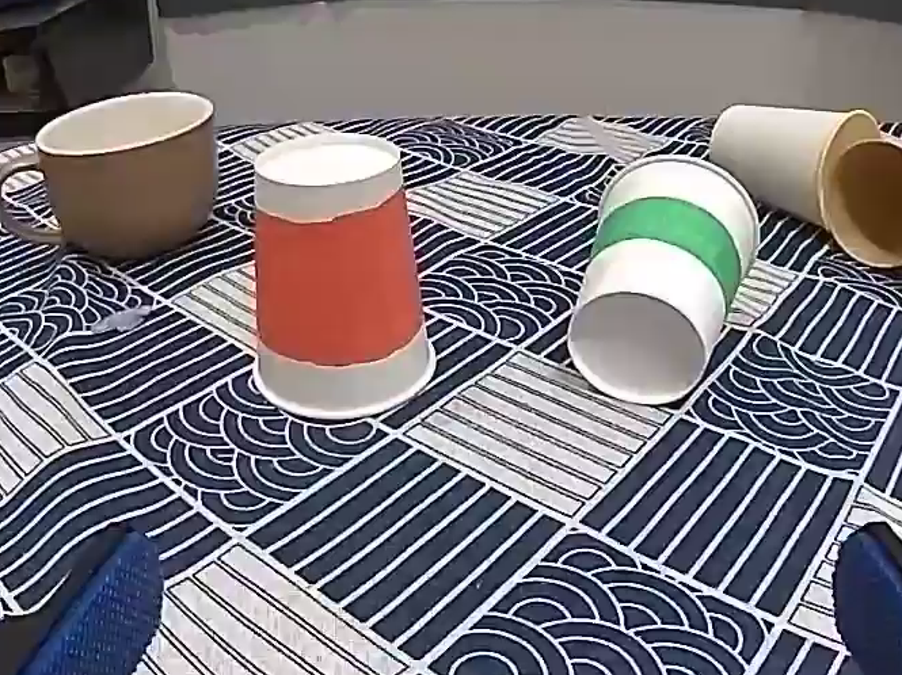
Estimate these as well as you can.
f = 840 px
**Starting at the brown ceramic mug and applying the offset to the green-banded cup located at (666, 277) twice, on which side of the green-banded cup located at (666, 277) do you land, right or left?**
right

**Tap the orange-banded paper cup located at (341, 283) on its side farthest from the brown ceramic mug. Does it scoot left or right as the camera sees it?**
left

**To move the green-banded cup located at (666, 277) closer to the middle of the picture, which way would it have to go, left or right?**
left

